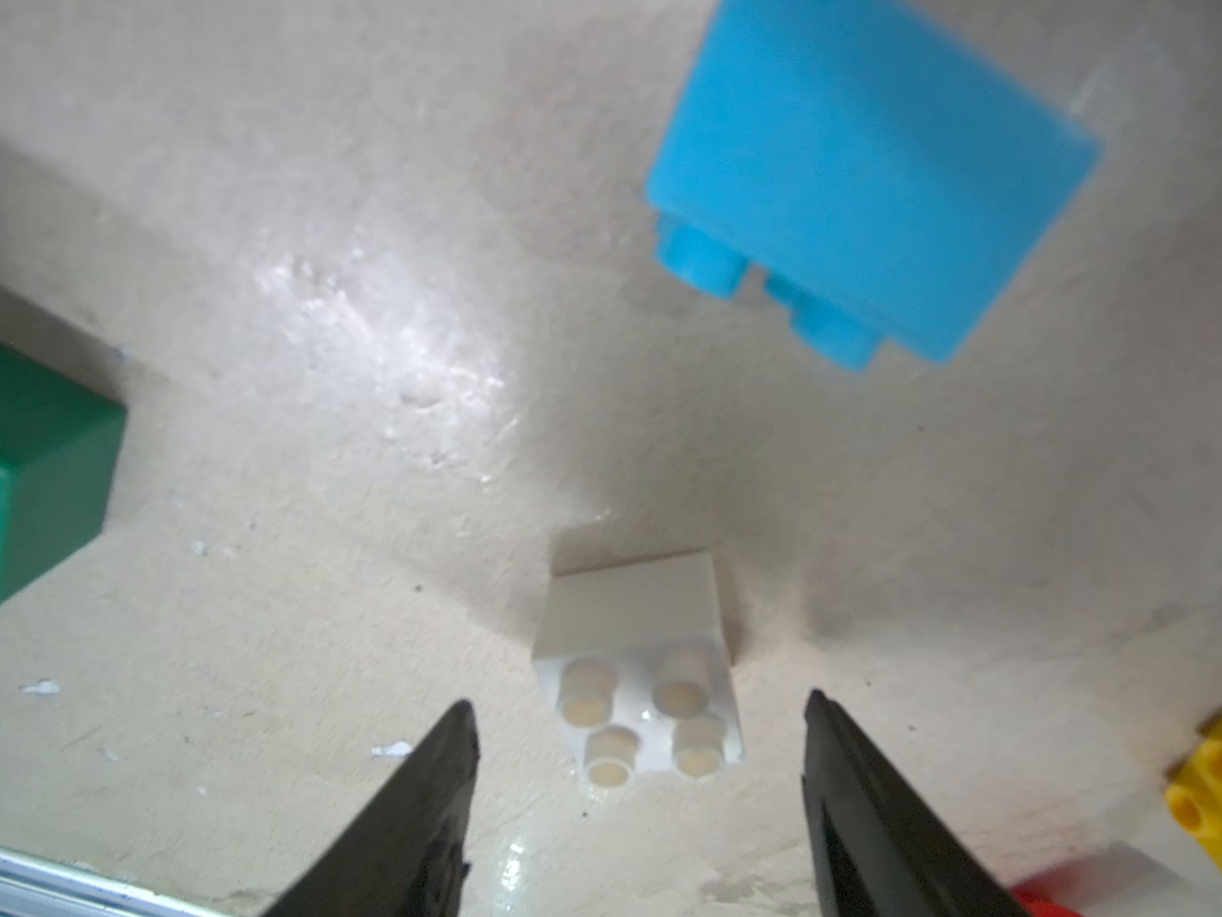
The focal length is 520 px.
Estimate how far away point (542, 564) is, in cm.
10.1
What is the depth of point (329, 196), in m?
0.073
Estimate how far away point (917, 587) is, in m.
0.103
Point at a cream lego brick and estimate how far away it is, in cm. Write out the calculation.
Pixel: (628, 651)
Endpoints: (543, 692), (728, 660)
Apparent span = √((728 − 543)² + (692 − 660)²) = 188 px
Actual span ≈ 3.2 cm
Distance = focal length × actual span / apparent span = 520 × 3.2 / 188 = 8.9 cm
